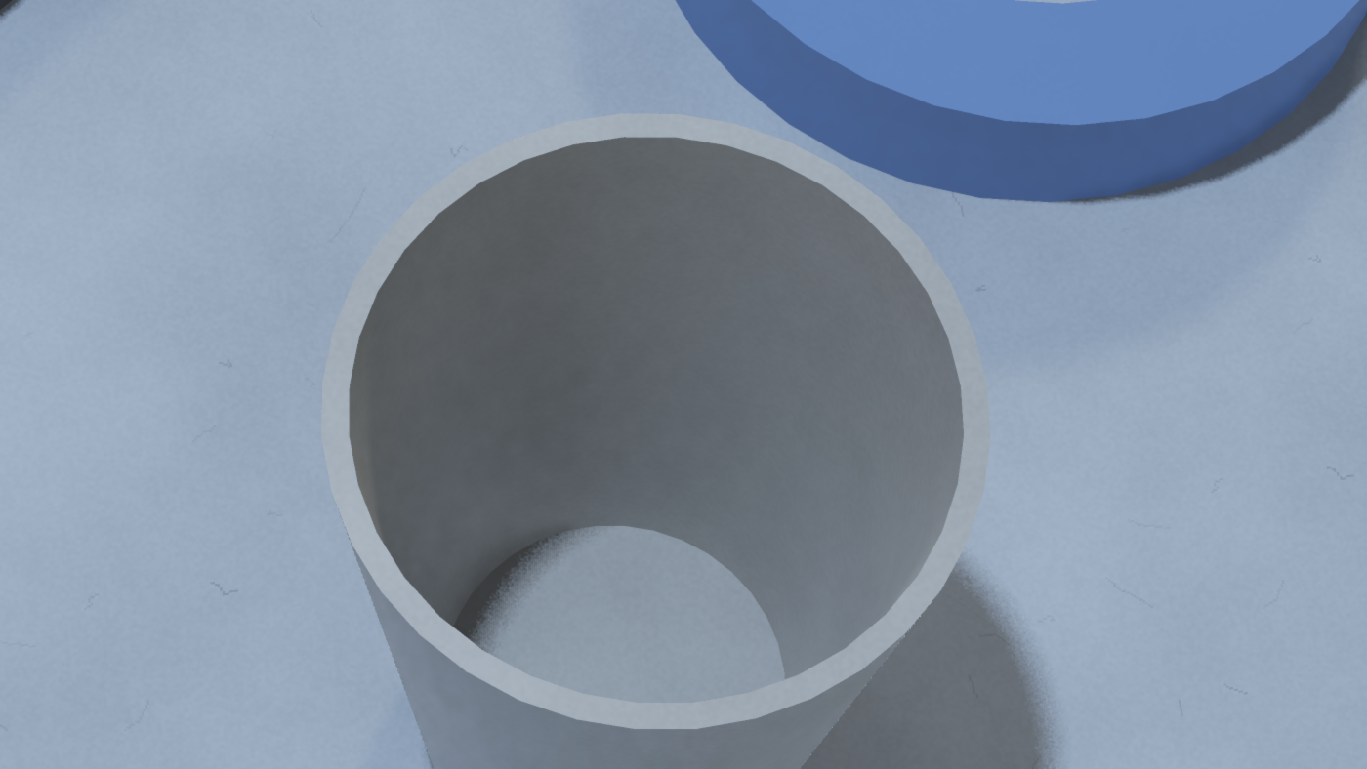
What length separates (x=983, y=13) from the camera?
1.731ft

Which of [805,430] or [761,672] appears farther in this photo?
[761,672]

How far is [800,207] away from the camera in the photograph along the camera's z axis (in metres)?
0.44

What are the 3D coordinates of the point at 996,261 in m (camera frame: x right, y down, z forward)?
(0.045, -0.018, 0.539)

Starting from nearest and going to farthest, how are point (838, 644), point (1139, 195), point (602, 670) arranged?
1. point (838, 644)
2. point (602, 670)
3. point (1139, 195)

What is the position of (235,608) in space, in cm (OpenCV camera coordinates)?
(-6.0, 3.0, 51.0)

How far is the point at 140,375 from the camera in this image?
20.59 inches

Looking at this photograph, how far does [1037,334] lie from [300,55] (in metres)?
0.11

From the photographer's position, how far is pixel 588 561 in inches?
20.17

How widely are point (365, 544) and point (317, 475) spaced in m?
0.11

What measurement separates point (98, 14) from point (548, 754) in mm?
167

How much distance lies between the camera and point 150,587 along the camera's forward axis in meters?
0.51

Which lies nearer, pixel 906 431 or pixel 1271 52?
pixel 906 431

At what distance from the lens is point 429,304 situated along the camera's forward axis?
44.0 centimetres

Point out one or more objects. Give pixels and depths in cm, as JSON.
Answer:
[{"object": "cup", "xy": [649, 446], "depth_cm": 49.5}]

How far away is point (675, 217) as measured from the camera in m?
0.45

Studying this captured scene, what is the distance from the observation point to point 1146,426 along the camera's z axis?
0.53 m

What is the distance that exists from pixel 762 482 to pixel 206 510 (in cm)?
8.0
